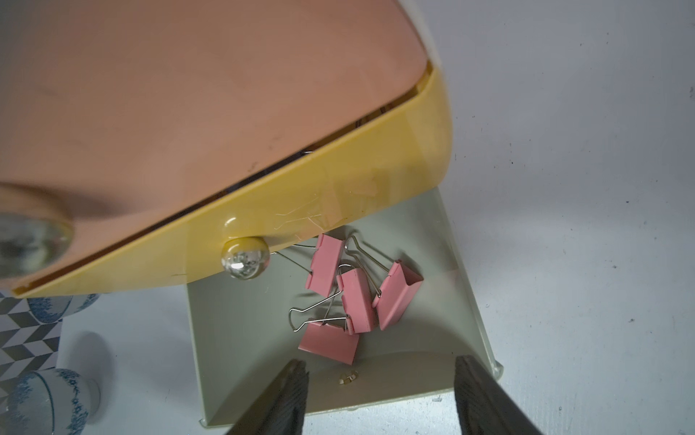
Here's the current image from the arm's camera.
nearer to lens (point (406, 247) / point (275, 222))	Point (275, 222).
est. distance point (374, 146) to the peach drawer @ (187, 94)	4.5 centimeters.
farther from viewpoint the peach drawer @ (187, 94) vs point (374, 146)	Point (374, 146).
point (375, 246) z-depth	23.9 centimeters.
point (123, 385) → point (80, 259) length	38.4 centimeters.
